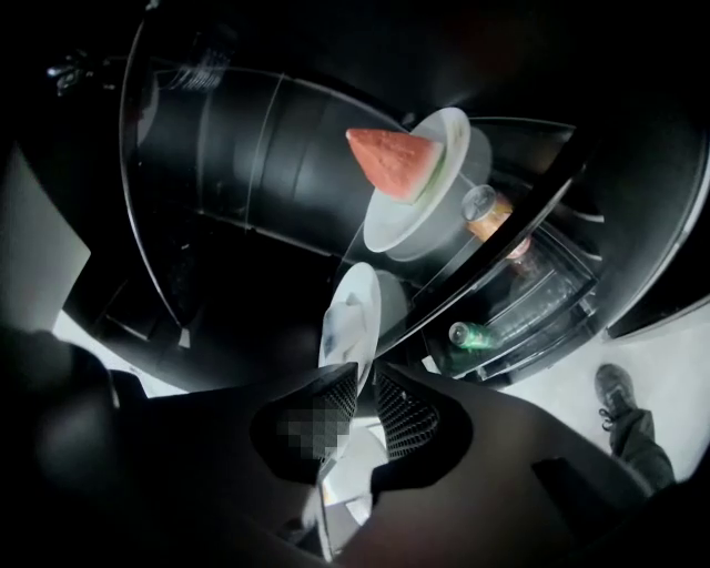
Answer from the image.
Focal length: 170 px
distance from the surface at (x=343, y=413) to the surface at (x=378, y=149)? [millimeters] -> 171 millimeters
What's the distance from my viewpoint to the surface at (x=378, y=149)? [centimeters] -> 9.6 centimeters
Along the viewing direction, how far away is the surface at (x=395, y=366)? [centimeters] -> 9.2 centimeters
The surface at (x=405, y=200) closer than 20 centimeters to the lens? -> yes
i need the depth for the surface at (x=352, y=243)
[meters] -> 0.291 meters
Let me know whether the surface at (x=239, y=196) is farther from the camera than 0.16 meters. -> yes
